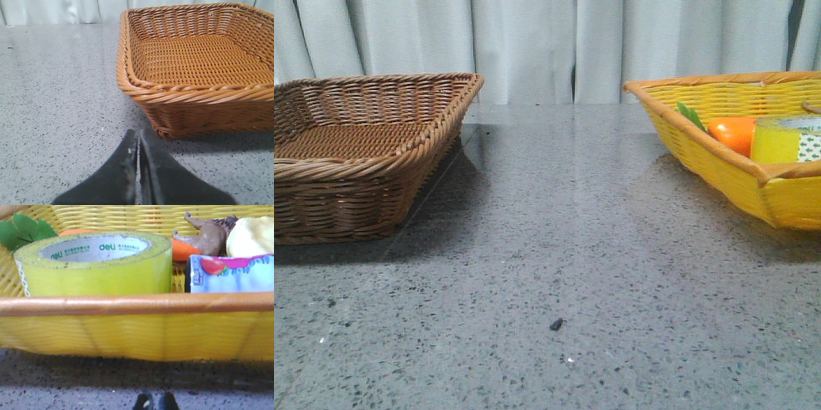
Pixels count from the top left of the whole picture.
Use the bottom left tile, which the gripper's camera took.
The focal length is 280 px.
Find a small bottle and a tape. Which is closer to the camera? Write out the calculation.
Small bottle: pixel (242, 273), depth ~ 20.1 cm
Tape: pixel (96, 265), depth ~ 16.8 cm
Depths: 16.8 < 20.1
Closer to the camera: tape
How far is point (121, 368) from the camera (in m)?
0.194
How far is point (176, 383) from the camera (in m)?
0.182
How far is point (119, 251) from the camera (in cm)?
24.6
